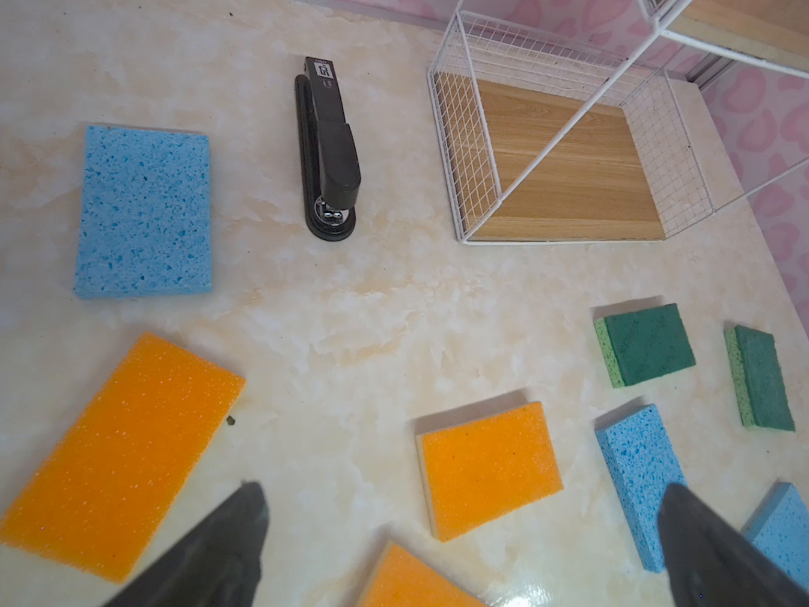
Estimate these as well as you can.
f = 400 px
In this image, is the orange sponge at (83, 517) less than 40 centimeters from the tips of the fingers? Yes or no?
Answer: Yes
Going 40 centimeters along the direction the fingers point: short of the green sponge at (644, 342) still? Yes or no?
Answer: No
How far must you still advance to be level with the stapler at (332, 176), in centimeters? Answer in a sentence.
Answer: Along the tool axis, the stapler at (332, 176) sits beyond the tool tip by 23.9 centimeters.
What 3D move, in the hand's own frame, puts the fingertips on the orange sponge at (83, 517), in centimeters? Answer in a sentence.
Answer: The fingertips will meet the orange sponge at (83, 517) after a gripper-frame move of 20.3 centimeters left, 12.2 centimeters down and 8.3 centimeters forward.
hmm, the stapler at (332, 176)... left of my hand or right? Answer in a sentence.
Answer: In this image, the stapler at (332, 176) sits on the gripper's left.
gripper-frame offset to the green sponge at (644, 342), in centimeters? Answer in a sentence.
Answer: In the end effector's own frame, reaching the green sponge at (644, 342) takes a move of 20.6 centimeters right, 16.9 centimeters down and 29.7 centimeters forward.
